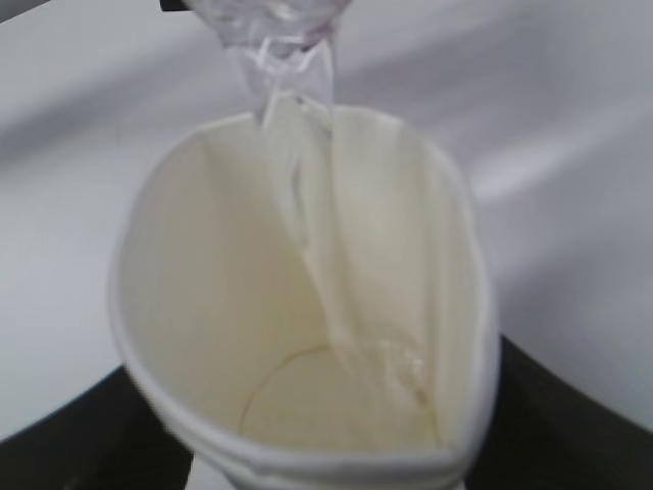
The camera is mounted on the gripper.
distance camera the spot at (631, 219)
22.1 cm
distance camera the spot at (67, 366)
25.0 cm
distance camera the spot at (613, 382)
18.2 cm
distance camera the spot at (578, 107)
27.2 cm
distance camera the spot at (54, 15)
57.1 cm
distance camera the spot at (534, 236)
22.9 cm
Compute the depth of the spot at (4, 388) in camera coordinates.
25.1 cm
